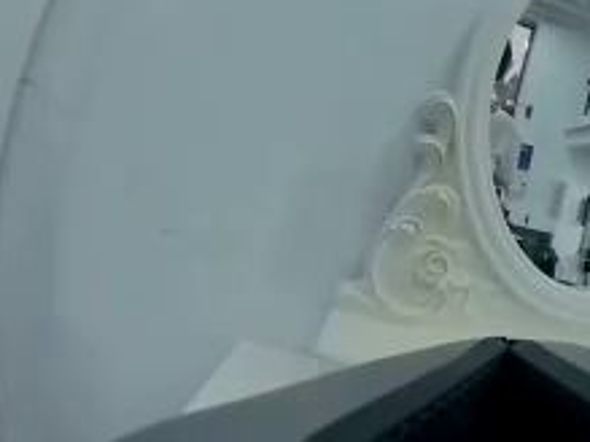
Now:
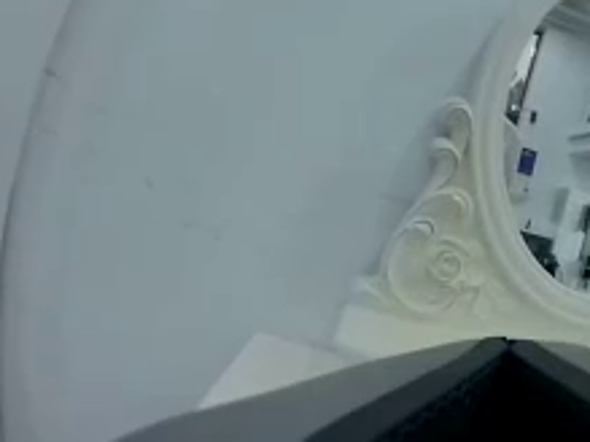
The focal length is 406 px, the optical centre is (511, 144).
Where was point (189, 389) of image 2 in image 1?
[175, 396]
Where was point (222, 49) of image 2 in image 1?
[198, 49]
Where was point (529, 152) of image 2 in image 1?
[526, 146]
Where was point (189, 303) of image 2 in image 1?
[173, 311]
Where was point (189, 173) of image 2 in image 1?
[168, 178]
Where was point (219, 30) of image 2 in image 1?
[195, 30]
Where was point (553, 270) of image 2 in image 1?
[551, 266]
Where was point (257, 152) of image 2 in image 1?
[236, 154]
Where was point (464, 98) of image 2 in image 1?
[448, 92]
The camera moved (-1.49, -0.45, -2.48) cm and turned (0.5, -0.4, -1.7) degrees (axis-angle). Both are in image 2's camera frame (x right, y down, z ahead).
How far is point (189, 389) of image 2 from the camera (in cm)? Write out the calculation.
Same point in image 1: (175, 396)
Lens distortion: too large to triangulate
Estimated depth: about 48.6 cm
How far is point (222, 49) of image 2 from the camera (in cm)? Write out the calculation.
Same point in image 1: (198, 49)
Lens distortion: too large to triangulate
Estimated depth: about 54.5 cm
